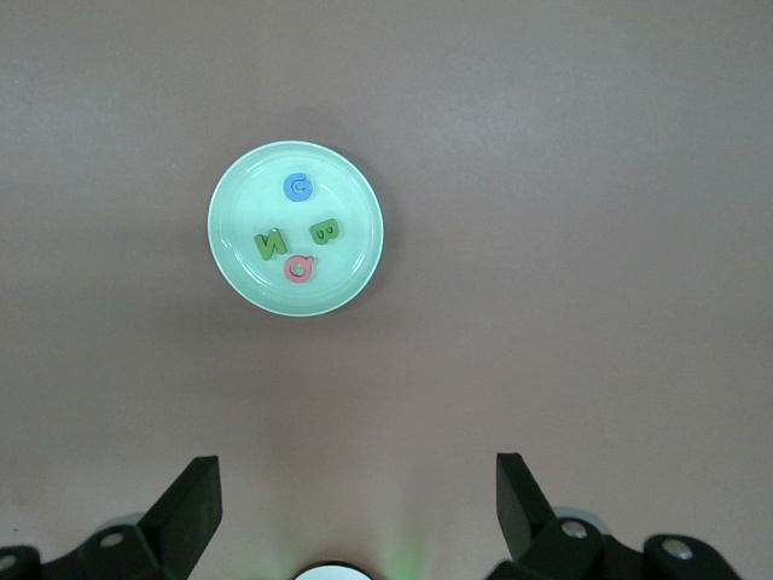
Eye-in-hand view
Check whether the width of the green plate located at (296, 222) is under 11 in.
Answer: yes
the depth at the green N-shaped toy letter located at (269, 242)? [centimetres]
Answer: The depth is 54.6 cm.
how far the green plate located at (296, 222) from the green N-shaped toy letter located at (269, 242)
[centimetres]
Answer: Straight line: 3.8 cm.
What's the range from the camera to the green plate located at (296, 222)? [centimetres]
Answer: Maybe 54.6 cm.
